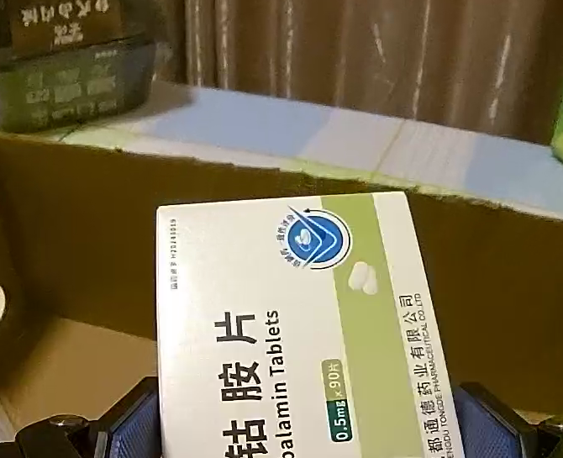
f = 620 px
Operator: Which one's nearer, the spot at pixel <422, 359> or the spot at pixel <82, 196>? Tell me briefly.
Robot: The spot at pixel <422, 359>, I think.
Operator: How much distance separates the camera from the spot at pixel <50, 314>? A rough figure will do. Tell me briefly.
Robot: Close to 0.37 m.
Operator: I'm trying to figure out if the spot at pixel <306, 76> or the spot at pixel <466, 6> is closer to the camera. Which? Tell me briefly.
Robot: Closer: the spot at pixel <466, 6>
